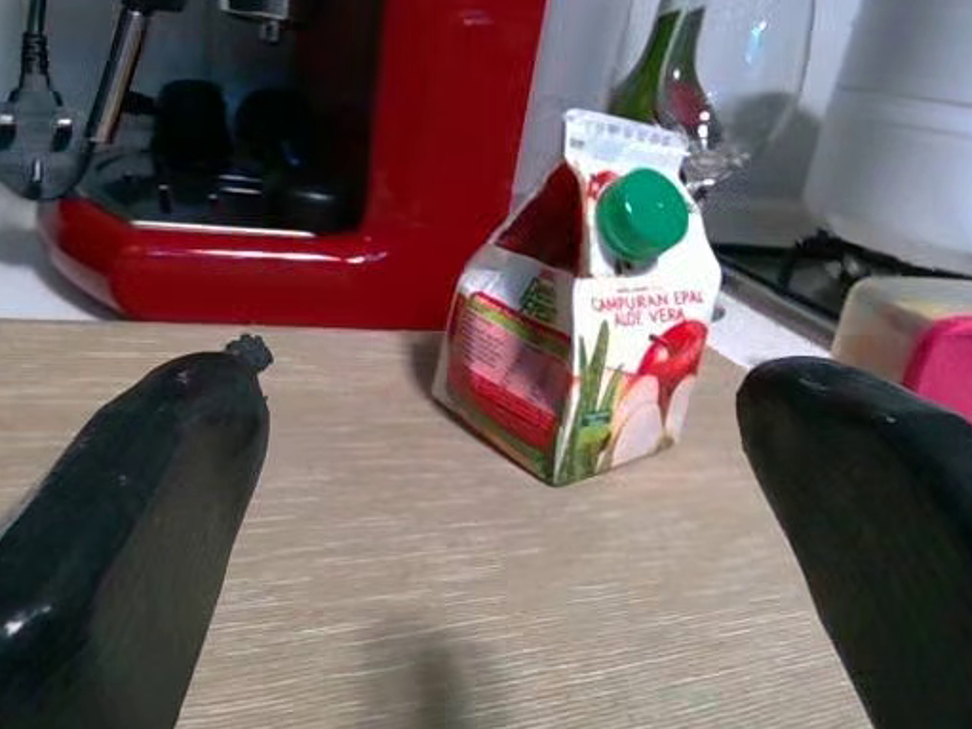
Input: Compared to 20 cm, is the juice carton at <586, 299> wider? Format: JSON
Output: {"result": false}
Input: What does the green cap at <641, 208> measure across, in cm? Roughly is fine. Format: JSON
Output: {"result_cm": 3}
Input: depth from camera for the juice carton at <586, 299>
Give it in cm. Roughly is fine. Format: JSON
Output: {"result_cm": 24}
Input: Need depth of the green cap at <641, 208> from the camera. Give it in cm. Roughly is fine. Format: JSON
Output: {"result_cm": 24}
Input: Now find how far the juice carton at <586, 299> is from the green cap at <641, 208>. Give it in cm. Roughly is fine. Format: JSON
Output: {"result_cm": 3}
